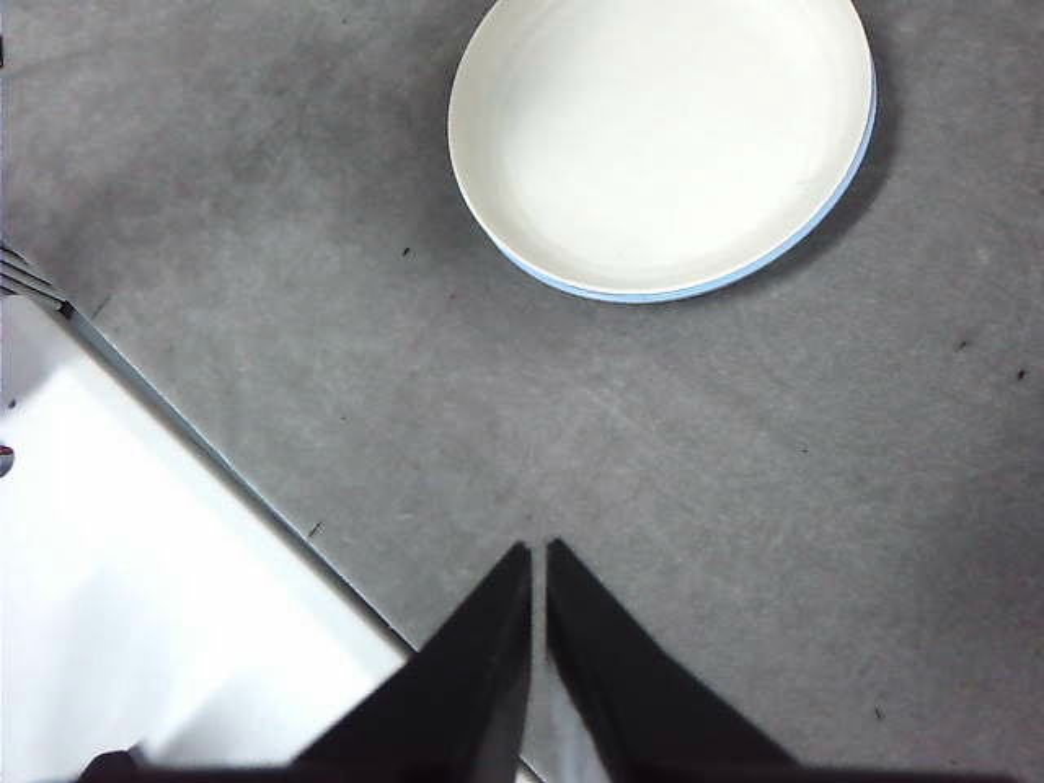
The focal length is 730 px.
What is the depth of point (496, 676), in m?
0.08
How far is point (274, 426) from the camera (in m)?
0.40
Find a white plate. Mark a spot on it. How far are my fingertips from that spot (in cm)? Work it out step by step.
Where the fingertips would meet: at (541, 566), depth ≈ 12.3 cm
White plate: at (663, 139), depth ≈ 37.4 cm
Forward = object depth - fingertip depth = 37.4 - 12.3 = 25.1 cm
Right of the fingertips ≈ 6.4 cm
Down from the fingertips ≈ -15.7 cm
Total distance = √(forward² + right² + down²) = √(25.1² + 6.4² + (-15.7)²) = 30.3 cm
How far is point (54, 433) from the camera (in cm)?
44.0
